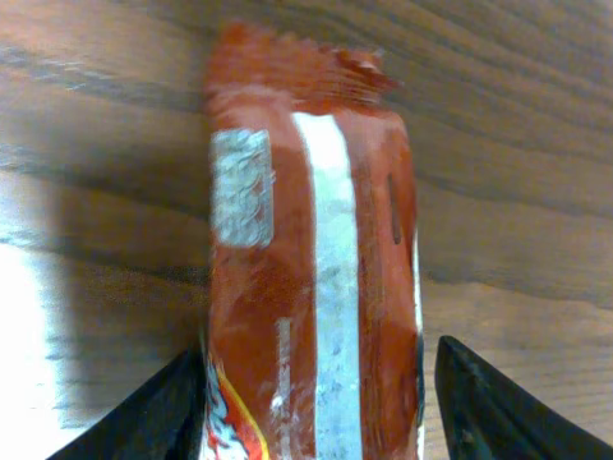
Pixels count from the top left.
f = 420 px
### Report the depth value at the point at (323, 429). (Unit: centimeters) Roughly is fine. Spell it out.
Eight centimetres.

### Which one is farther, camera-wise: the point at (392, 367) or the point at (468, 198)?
The point at (468, 198).

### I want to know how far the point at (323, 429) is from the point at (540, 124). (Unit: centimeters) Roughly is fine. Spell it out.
Eleven centimetres.

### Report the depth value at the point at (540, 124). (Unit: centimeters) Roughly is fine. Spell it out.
Twelve centimetres.

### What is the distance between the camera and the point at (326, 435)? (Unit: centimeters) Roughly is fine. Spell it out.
Eight centimetres.

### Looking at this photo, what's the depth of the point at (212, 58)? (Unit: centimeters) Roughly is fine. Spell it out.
Nine centimetres.

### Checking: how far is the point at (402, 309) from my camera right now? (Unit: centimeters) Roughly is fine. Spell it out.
Eight centimetres.

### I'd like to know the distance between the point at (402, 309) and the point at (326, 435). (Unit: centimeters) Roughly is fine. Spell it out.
Three centimetres.

